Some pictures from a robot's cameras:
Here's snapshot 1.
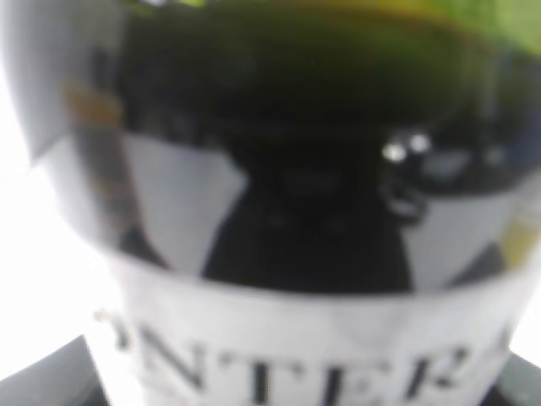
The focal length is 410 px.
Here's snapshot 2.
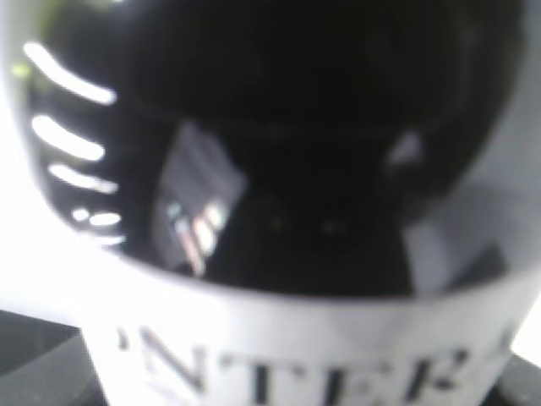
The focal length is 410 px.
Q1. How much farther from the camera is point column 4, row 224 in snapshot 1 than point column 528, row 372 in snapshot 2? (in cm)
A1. 15

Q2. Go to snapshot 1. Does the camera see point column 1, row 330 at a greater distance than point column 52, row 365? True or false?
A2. True

